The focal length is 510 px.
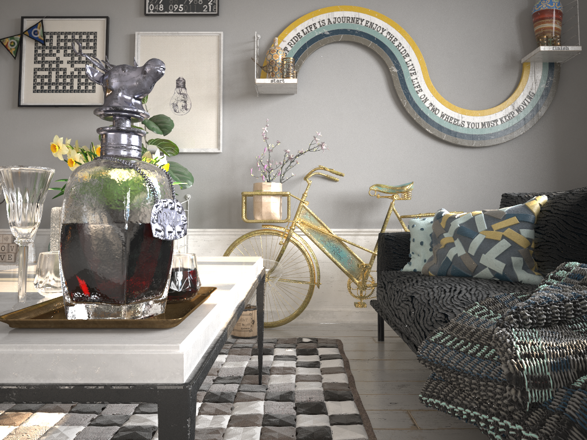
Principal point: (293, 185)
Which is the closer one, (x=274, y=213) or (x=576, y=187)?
(x=274, y=213)

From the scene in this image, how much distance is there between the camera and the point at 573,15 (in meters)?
3.38

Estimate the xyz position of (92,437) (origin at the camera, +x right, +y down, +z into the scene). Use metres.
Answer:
(-0.59, 0.74, 1.48)

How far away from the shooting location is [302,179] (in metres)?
3.31

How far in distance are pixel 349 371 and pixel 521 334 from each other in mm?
1326

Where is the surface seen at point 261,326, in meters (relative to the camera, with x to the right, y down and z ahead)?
(-0.12, 0.55, 1.98)

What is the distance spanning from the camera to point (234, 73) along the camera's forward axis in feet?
11.0

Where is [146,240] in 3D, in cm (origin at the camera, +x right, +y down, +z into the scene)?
(-20, 8, 70)

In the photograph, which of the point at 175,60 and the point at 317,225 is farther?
the point at 175,60

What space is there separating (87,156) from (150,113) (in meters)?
2.12

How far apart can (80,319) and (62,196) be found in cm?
293

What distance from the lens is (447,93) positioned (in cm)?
335

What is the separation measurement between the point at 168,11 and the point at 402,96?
1.65m

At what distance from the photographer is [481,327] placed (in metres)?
1.22

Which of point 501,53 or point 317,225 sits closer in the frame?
point 317,225

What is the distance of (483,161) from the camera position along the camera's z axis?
3315 millimetres

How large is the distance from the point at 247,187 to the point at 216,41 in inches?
38.8

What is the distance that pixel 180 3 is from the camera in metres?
3.37

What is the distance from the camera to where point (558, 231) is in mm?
1896

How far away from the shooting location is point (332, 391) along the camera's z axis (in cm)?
187

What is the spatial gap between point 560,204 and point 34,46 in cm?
323
